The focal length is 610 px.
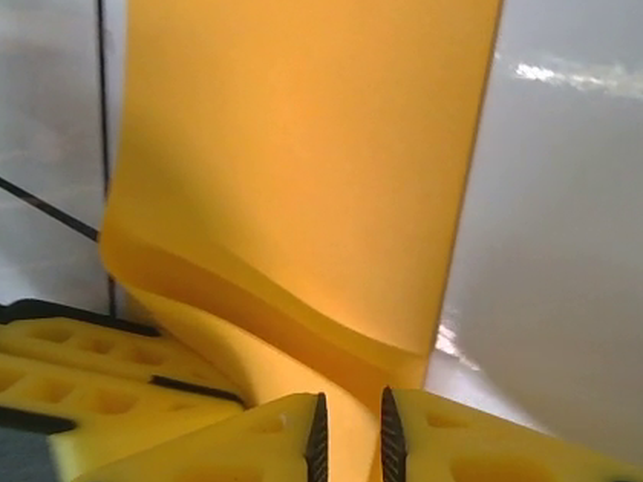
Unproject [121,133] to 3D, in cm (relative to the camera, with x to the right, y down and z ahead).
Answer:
(-5.1, -2.8, 15.6)

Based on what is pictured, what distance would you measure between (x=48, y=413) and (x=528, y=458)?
0.088 metres

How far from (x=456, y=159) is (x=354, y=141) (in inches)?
0.81

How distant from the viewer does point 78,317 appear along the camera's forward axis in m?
0.161

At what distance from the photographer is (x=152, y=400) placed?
128 mm

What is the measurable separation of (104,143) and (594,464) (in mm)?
139

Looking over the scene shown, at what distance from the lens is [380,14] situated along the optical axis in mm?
96

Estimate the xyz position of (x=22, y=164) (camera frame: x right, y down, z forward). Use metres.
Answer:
(-0.098, -0.025, 0.200)

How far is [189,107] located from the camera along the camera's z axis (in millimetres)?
135

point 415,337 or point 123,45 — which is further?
point 123,45

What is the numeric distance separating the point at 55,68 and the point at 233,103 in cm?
7.7

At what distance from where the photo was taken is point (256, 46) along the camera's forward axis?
11.6 centimetres

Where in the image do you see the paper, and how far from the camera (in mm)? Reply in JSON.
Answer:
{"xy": [329, 55], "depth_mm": 105}

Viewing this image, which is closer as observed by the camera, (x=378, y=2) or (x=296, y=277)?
(x=378, y=2)

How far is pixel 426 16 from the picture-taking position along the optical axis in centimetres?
9.1

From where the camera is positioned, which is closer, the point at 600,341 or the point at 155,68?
the point at 600,341

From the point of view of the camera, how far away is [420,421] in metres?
0.079

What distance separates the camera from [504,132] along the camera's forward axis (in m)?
0.087
